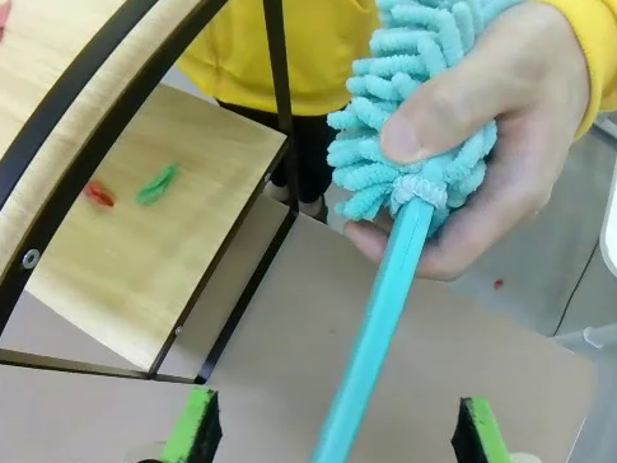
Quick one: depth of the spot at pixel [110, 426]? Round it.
0.49 metres.
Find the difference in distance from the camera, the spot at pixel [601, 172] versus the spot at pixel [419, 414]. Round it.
0.75 metres.
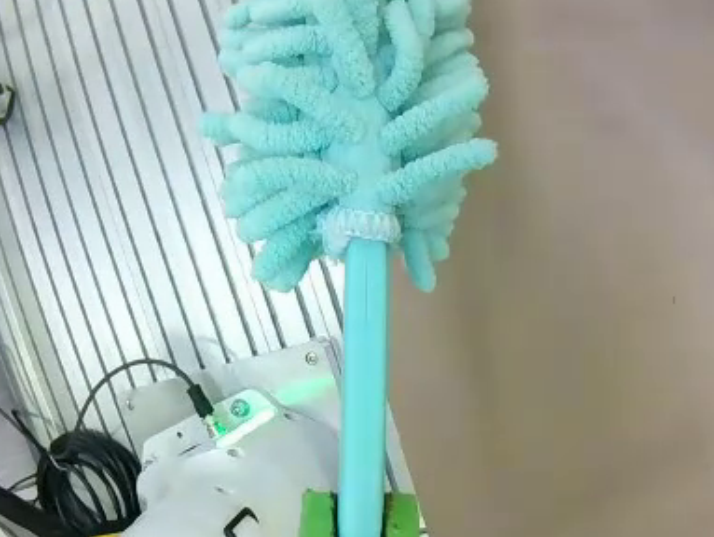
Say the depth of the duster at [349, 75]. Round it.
0.14 metres.
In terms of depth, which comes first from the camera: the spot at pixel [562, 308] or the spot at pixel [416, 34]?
The spot at pixel [416, 34].
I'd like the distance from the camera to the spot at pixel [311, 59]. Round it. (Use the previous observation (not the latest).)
0.51 metres.
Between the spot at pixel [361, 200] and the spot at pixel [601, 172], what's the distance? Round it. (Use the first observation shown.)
1.40 metres.
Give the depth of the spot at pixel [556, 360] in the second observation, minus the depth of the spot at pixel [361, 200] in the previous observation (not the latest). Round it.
0.19 metres.
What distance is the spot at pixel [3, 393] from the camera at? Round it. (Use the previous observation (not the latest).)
0.52 metres.
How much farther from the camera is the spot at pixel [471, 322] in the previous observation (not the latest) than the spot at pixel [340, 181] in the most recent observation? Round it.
0.38 metres.
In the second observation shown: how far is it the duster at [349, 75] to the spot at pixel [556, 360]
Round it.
0.27 metres.
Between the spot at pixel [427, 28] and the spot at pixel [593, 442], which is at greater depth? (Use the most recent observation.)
The spot at pixel [593, 442].
